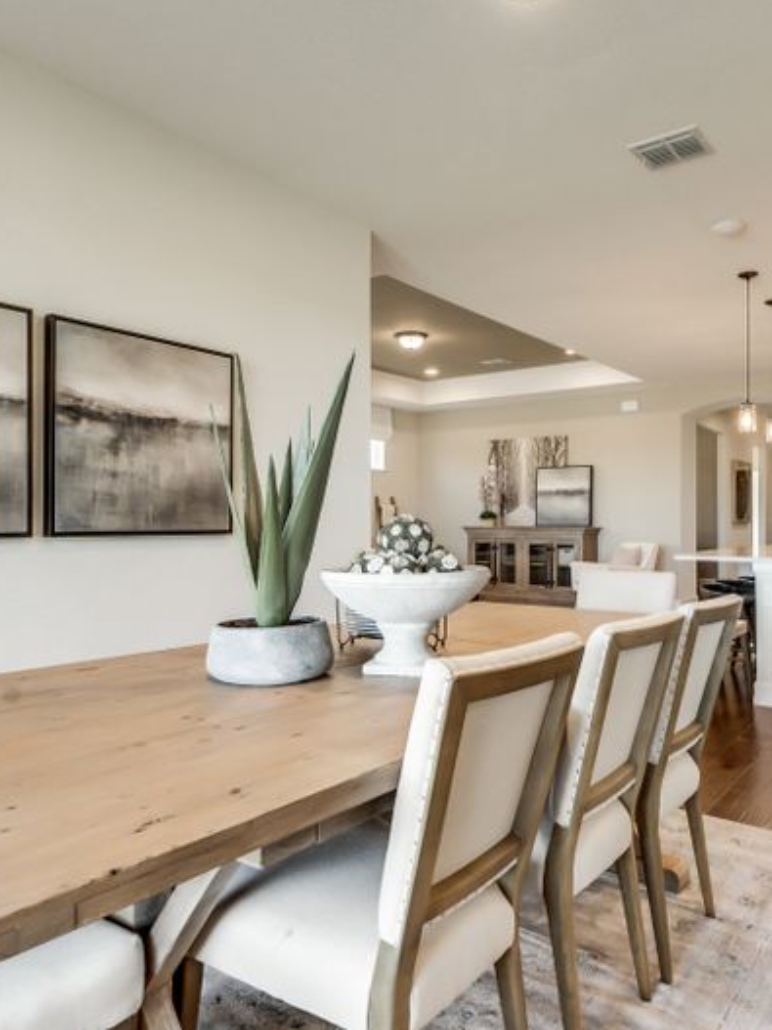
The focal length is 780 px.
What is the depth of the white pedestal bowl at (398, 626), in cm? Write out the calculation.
Edge pixels: (321, 582), (489, 576)
Actual span ≈ 35.1 cm
Span in pixels = √((489 − 321)² + (582 − 576)²) = 168 px
Distance = focal length × actual span / span in pixels = 780 × 35.1 / 168 = 163.0 cm
